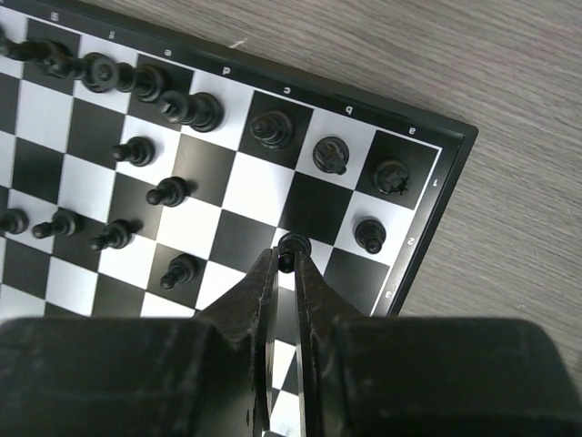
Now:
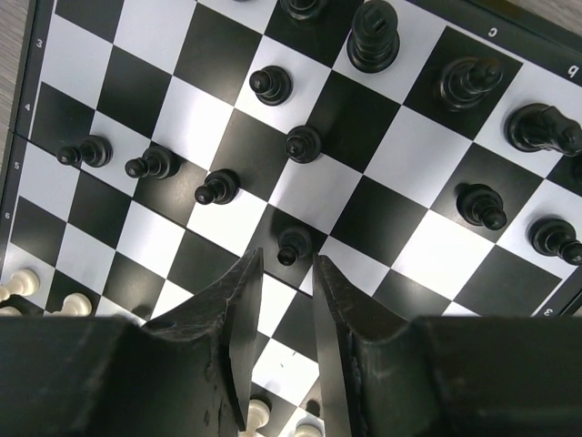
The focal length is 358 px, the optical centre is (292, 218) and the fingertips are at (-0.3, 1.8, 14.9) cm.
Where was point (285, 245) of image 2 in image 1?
[168, 274]
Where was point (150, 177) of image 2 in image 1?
[59, 235]
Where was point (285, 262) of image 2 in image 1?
[166, 287]
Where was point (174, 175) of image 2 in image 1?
[81, 231]
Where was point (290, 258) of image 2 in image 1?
[169, 283]
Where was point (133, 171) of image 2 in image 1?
[39, 233]
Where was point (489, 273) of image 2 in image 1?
[336, 270]
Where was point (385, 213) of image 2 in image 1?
[245, 235]
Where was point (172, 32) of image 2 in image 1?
[58, 122]
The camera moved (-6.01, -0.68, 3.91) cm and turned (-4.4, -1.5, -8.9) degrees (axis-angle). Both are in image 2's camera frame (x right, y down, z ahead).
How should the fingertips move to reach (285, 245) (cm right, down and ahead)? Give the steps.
Match in image 1: (168, 274)
Lens distortion: small
With the camera's turn undone = (168, 274) rotated by (4.4, 1.5, 8.9) degrees = (174, 227)
Disparity in x = 174 - 285 = -111 px
Pixels from centre = 174 - 292 = -118 px
Depth = (focal length * move right - pixels from centre * move ahead) / disparity = (358 * (-6.01) - (-118) * 3.91) / (-111) = (-2151.58 - (-461.38)) / (-111) = -1690.2 / (-111) = 15.2 cm
Right of the camera = (x - centre x) * depth / focal length = (285 - 292) * 15.2 / 358 = -0.3 cm
Down from the camera = (y - centre y) * depth / focal length = (245 - 218) * 15.2 / 358 = 1.1 cm
Offset = (right, down, depth) - fingertips = (-0.3, 1.1, 15.2) - (-0.3, 1.8, 14.9) = (0.0, -0.7, 0.3) cm
If I closed now, would that point be between the fingertips? maybe
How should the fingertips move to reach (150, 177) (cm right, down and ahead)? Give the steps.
Match in image 1: (59, 235)
Lens distortion: small
With the camera's turn undone = (59, 235) rotated by (4.4, 1.5, 8.9) degrees = (74, 172)
Disparity in x = 74 - 150 = -76 px
Pixels from centre = 74 - 292 = -218 px
Depth = (focal length * move right - pixels from centre * move ahead) / disparity = (358 * (-6.01) - (-218) * 3.91) / (-76) = (-2151.58 - (-852.38)) / (-76) = -1299.2 / (-76) = 17.1 cm
Right of the camera = (x - centre x) * depth / focal length = (150 - 292) * 17.1 / 358 = -6.8 cm
Down from the camera = (y - centre y) * depth / focal length = (177 - 218) * 17.1 / 358 = -2.0 cm
Offset = (right, down, depth) - fingertips = (-6.8, -2.0, 17.1) - (-0.3, 1.8, 14.9) = (-6.5, -3.8, 2.2) cm
If I closed now, would that point be between the fingertips? no
